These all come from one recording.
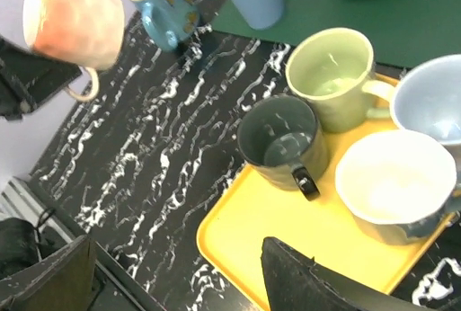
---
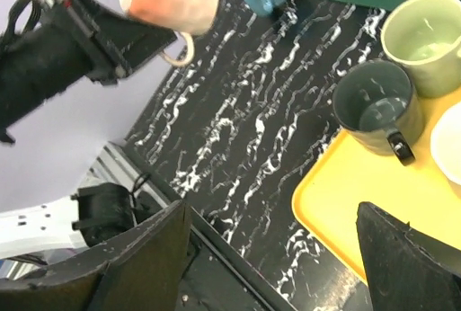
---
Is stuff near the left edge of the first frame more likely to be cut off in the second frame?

no

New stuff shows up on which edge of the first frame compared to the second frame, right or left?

right

